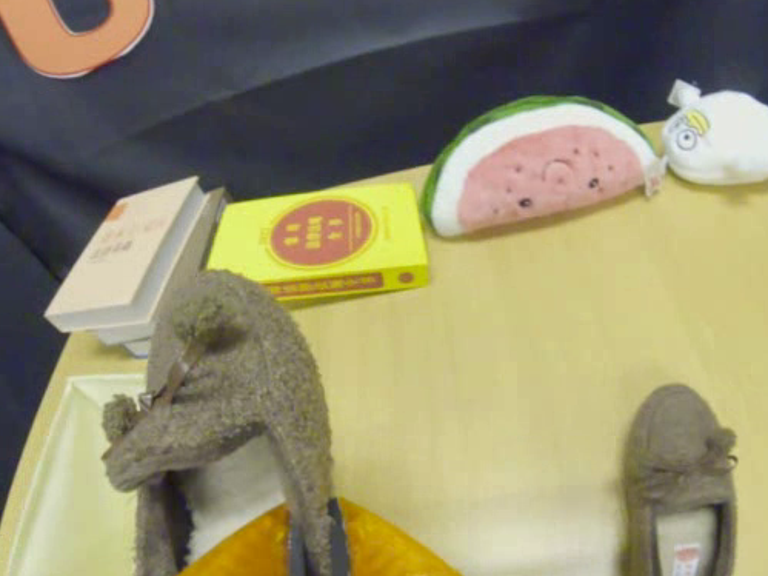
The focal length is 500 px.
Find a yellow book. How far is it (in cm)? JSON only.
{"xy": [323, 242], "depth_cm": 59.9}
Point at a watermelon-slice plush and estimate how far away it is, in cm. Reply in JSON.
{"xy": [556, 154], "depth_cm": 51.9}
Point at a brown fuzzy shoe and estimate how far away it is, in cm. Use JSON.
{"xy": [679, 458], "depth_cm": 26.9}
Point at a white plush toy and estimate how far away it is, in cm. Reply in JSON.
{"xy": [727, 134], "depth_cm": 45.5}
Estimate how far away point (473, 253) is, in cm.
59.5
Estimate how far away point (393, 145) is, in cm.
84.8
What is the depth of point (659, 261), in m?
0.488
